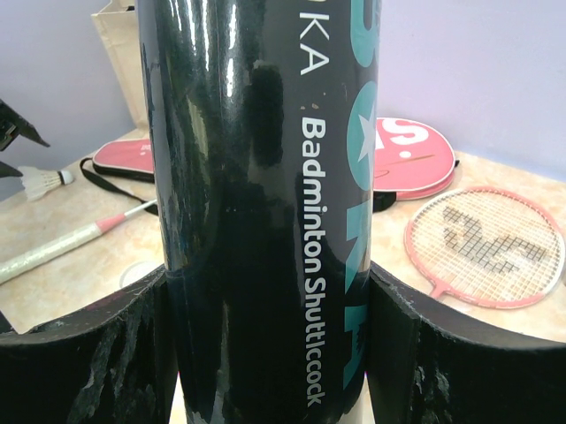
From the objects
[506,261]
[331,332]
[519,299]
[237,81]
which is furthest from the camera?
[506,261]

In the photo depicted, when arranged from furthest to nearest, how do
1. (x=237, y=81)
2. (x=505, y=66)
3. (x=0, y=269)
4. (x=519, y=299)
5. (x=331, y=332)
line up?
(x=505, y=66) > (x=0, y=269) > (x=519, y=299) > (x=331, y=332) > (x=237, y=81)

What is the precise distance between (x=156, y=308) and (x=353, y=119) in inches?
2.84

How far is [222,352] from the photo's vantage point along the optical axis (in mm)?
91

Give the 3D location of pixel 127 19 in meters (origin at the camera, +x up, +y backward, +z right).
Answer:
(0.350, -0.615, -0.278)

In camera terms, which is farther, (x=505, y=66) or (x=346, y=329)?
(x=505, y=66)

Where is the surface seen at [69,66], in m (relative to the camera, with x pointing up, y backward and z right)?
(0.303, -0.699, -0.436)

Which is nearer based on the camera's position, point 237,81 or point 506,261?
point 237,81

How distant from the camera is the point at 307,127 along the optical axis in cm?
7.9

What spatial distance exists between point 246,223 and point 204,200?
0.011 meters

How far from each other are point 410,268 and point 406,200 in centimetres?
13.8

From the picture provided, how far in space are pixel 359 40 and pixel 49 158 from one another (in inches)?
33.31

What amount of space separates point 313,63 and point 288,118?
0.013 metres

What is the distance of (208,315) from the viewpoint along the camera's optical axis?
0.295 ft

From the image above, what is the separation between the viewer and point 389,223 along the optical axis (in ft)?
1.787

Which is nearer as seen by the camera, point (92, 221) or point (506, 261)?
point (506, 261)

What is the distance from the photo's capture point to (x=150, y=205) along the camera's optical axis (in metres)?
0.598

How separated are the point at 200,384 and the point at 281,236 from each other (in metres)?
0.051

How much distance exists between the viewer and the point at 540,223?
0.519 m

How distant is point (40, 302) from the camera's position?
0.484m

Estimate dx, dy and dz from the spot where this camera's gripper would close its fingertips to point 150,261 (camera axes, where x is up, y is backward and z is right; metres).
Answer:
(-0.051, -0.373, -0.196)

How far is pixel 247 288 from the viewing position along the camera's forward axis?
0.085 metres

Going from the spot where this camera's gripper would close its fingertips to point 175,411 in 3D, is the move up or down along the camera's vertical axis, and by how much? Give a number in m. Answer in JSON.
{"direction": "down", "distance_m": 0.191}

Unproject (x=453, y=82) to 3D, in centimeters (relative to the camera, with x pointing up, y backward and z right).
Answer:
(23.8, -61.7, 30.6)

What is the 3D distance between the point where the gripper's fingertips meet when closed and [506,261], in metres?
0.452

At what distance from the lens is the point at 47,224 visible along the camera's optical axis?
599 mm

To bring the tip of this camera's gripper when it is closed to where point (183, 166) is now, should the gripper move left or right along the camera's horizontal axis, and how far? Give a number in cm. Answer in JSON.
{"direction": "left", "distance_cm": 2.0}
